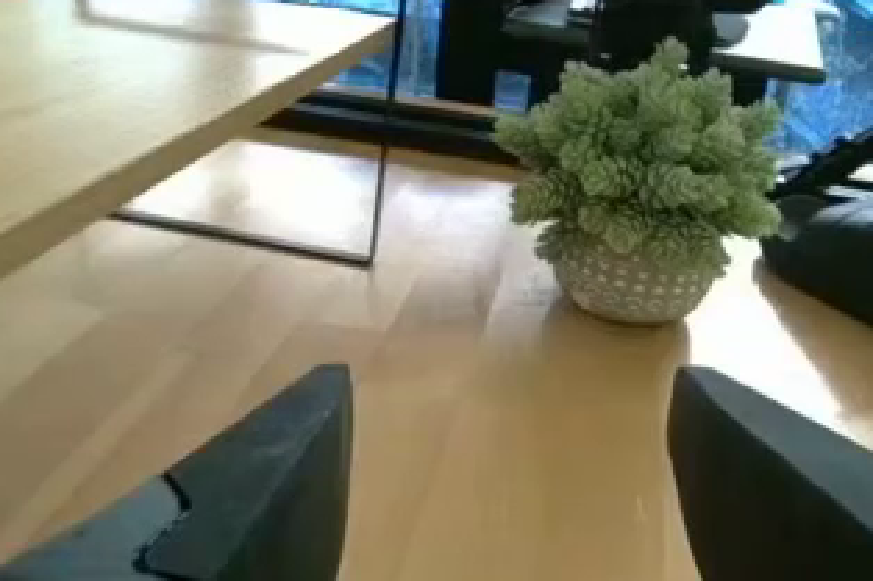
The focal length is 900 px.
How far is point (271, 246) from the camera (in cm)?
55.5
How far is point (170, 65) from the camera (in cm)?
36.2
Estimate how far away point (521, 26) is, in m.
1.118
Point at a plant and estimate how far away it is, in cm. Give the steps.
Pixel: (646, 157)
Opposite edges: (521, 158), (774, 158)
Apparent size = 774 - 521 = 253 px
True size ≈ 13.3 cm
Distance = focal length × true size / apparent size = 900 × 13.3 / 253 = 47.3 cm
